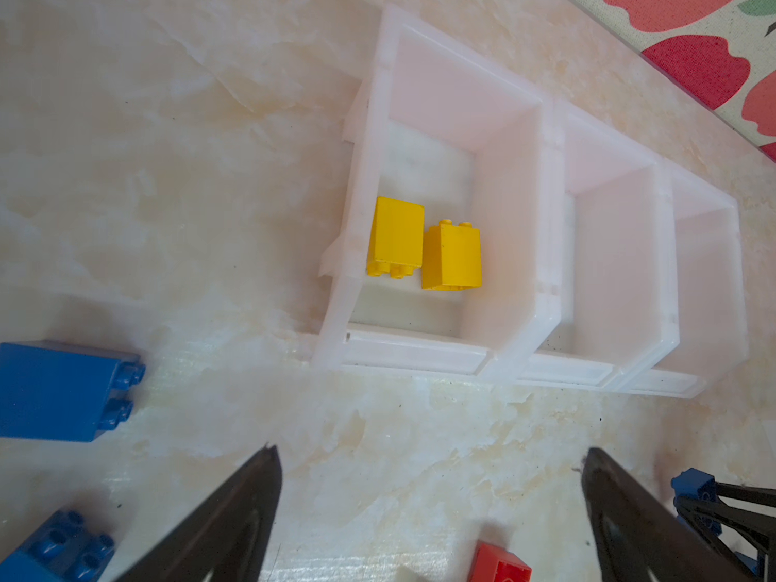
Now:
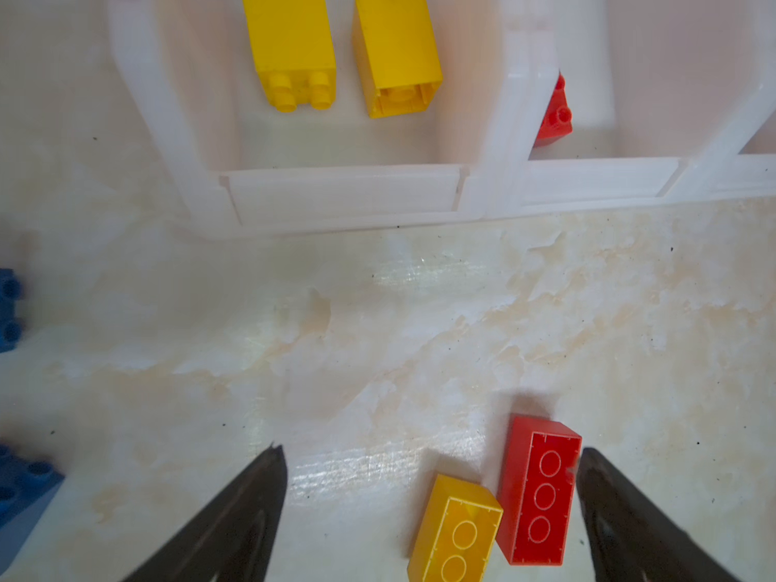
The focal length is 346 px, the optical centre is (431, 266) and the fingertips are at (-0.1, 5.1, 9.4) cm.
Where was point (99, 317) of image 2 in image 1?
[191, 407]
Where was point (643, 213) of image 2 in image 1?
[584, 389]
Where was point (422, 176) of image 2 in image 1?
[465, 352]
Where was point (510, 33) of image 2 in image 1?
[538, 293]
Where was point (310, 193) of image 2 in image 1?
[394, 351]
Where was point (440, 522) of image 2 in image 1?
out of view
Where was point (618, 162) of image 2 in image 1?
[579, 361]
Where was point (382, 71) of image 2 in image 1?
[448, 275]
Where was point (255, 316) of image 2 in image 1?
[308, 425]
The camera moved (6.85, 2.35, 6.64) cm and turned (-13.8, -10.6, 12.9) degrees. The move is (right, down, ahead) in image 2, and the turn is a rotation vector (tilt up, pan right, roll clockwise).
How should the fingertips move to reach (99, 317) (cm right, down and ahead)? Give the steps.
Match in image 1: (191, 407)
Lens distortion: small
With the camera's turn undone = (191, 407) rotated by (13.8, 10.6, -12.9) degrees = (311, 344)
Parallax in x = 311 - 99 = 212 px
Pixels from centre = 311 - 431 = -120 px
Depth = (focal length * move right - pixels from centre * move ahead) / parallax = (346 * 6.85 - (-120) * 6.64) / 212 = (2370.1 - (-796.8)) / 212 = 3166.9 / 212 = 14.9 cm
Right of the camera = (x - centre x) * depth / focal length = (99 - 431) * 14.9 / 346 = -14.3 cm
Down from the camera = (y - centre y) * depth / focal length = (317 - 266) * 14.9 / 346 = 2.2 cm
Offset = (right, down, depth) - fingertips = (-14.3, 2.2, 14.9) - (-0.1, 5.1, 9.4) = (-14.2, -2.9, 5.5) cm
Would the fingertips close on that exact spot? no
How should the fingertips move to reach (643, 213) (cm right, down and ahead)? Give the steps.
Match in image 1: (584, 389)
Lens distortion: small, but non-square pixels can throw off triangulation
Depth by eye ~ 22.9 cm
Right of the camera ~ 14.1 cm
Down from the camera ~ -3.3 cm
Offset = (right, down, depth) - fingertips = (14.1, -3.3, 22.9) - (-0.1, 5.1, 9.4) = (14.2, -8.4, 13.5) cm
Would the fingertips close on that exact spot? no
